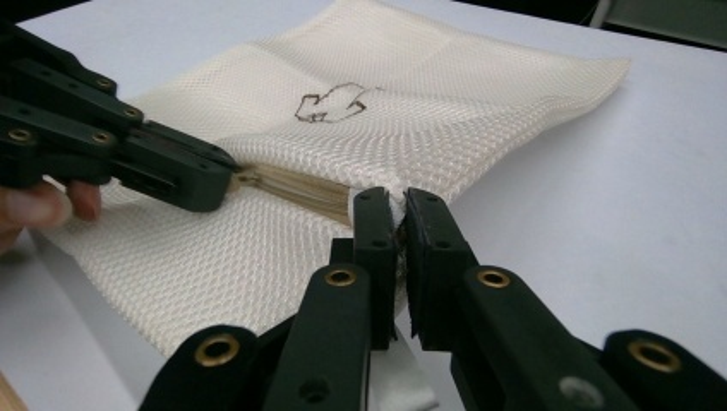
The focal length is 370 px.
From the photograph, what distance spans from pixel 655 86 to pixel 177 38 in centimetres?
43.6

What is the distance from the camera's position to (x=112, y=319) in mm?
177

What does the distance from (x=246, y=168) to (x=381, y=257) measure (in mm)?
113

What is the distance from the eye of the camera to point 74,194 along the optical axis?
155mm

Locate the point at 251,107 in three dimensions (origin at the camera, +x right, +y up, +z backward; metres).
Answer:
(-0.085, 0.075, -0.283)

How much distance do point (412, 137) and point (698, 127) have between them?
233 mm

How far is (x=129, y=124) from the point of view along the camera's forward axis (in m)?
0.15

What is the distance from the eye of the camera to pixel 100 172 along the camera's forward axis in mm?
137

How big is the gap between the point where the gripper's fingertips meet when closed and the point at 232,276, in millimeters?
67

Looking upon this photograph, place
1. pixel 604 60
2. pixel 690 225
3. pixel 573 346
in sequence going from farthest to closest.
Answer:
pixel 604 60
pixel 690 225
pixel 573 346

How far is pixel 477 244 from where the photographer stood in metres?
0.20

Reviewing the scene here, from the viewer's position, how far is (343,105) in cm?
27.4

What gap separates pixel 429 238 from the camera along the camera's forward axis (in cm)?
7.8

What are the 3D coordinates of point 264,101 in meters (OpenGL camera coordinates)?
(-0.075, 0.079, -0.286)

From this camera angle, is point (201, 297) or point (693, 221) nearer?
point (201, 297)

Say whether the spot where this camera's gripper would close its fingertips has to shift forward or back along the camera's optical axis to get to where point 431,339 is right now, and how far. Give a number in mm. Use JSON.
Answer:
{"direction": "back", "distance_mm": 33}

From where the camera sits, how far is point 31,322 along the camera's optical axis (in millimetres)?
177

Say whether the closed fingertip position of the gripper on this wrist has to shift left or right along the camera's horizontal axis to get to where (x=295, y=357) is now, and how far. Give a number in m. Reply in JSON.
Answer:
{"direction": "left", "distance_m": 0.018}

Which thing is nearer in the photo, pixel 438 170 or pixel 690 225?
pixel 438 170

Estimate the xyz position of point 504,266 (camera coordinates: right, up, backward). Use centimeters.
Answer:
(7.2, -3.1, -18.9)

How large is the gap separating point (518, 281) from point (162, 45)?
0.41 m

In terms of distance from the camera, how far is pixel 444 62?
324 millimetres

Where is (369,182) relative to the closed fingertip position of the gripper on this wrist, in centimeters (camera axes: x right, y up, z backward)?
(-0.7, 1.4, -0.9)

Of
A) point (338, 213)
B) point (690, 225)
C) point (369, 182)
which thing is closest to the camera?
point (369, 182)

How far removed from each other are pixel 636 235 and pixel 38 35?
563 millimetres

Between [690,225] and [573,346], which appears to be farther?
[690,225]

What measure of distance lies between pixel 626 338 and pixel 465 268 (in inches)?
1.10
